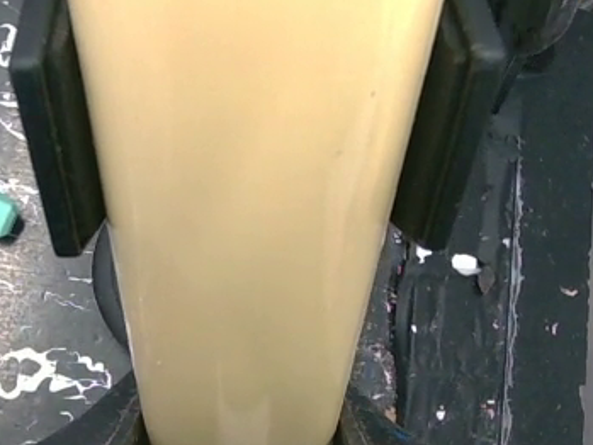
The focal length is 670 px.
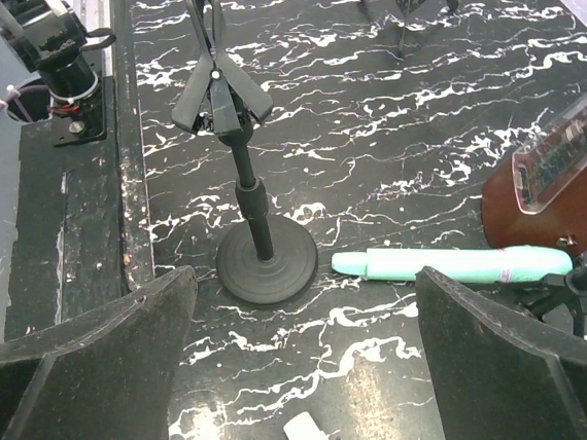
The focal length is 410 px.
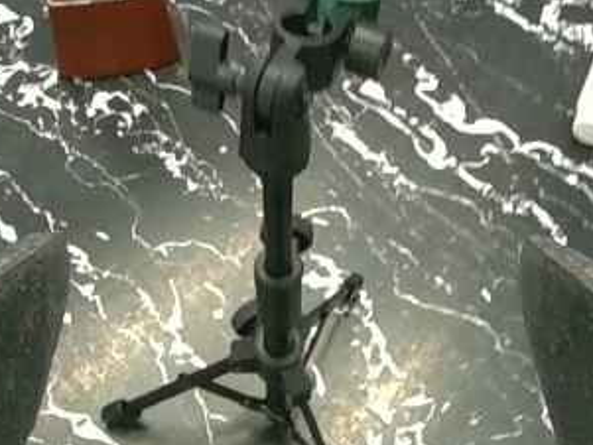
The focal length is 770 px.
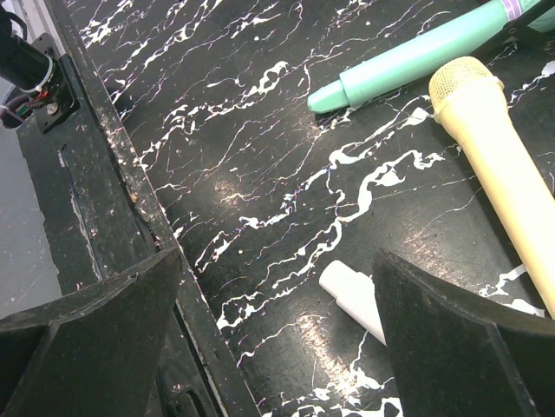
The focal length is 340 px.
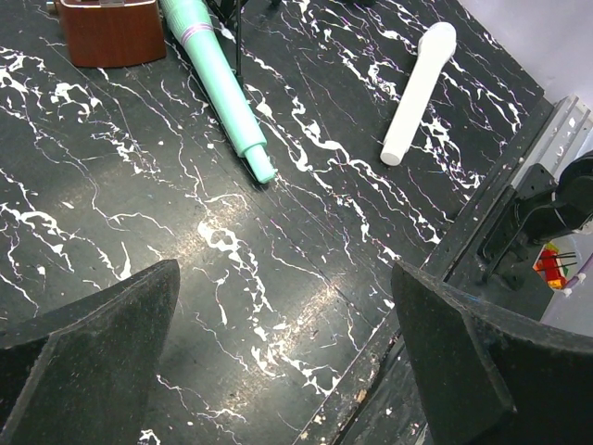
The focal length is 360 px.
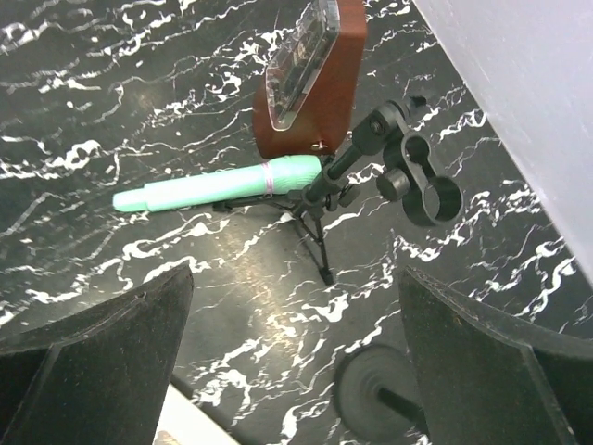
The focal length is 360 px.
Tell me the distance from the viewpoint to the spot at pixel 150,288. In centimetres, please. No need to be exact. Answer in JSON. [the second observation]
{"result_cm": 12}
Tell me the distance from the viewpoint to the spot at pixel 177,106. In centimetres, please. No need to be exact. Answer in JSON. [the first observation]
{"result_cm": 6}
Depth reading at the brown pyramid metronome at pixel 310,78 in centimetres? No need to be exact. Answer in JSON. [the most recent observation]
{"result_cm": 33}
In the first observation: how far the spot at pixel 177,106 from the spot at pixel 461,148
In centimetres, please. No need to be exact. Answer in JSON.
{"result_cm": 3}
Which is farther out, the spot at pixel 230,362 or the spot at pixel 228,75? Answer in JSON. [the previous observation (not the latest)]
{"result": "spot at pixel 228,75"}
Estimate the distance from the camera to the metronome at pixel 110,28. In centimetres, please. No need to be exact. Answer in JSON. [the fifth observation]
{"result_cm": 33}
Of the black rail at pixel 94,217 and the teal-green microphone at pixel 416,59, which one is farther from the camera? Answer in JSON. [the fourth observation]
{"result": "black rail"}
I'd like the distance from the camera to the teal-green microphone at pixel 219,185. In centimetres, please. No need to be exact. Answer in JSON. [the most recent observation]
{"result_cm": 41}
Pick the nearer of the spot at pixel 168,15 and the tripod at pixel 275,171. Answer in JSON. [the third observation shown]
{"result": "tripod at pixel 275,171"}
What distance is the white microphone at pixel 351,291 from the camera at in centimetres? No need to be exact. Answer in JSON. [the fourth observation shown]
{"result_cm": 25}
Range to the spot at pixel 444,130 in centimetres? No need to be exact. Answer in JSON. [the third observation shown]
{"result_cm": 55}
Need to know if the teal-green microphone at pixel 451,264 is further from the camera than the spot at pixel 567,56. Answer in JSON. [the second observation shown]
{"result": false}
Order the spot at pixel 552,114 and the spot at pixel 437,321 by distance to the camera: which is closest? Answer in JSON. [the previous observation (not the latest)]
{"result": "spot at pixel 437,321"}
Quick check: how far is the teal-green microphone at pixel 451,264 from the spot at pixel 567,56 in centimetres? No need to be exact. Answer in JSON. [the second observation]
{"result_cm": 44}
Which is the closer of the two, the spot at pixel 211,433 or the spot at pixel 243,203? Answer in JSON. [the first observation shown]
{"result": "spot at pixel 243,203"}
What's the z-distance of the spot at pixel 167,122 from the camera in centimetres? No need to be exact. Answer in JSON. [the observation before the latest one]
{"result_cm": 37}
